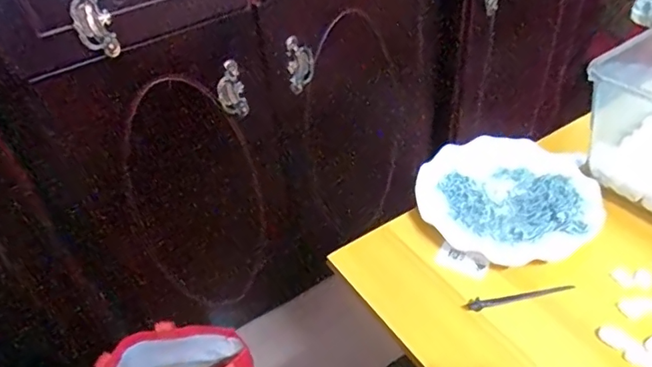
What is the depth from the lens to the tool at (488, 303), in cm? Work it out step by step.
Edge pixels: (466, 309), (571, 285)
Real size across the line of sight: about 9.9 cm
Size in the image = sqrt((571 - 466)^2 + (309 - 285)^2) = 108 px
Focal length: about 530 px
Depth = focal length * real size / size in the image = 530 * 9.9 / 108 = 48.6 cm
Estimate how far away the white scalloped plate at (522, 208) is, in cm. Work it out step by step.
Edge pixels: (416, 203), (603, 203)
Real size across the line of sight: about 20.4 cm
Size in the image = 603 - 416 = 187 px
Depth = focal length * real size / size in the image = 530 * 20.4 / 187 = 57.8 cm
